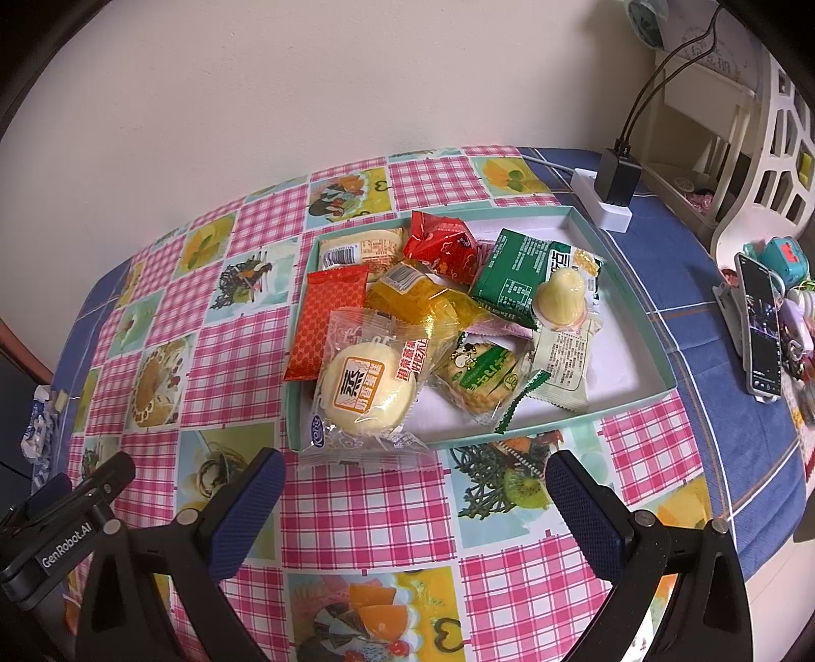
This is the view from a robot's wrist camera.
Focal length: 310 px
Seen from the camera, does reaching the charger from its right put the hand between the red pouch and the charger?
no

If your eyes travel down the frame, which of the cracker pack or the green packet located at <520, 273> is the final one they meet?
the cracker pack

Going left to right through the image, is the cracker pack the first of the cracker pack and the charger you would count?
yes

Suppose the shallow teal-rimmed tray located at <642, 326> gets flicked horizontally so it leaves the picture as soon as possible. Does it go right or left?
right

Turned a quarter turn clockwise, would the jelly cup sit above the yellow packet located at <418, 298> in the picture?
no

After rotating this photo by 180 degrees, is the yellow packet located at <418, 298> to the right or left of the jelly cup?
right

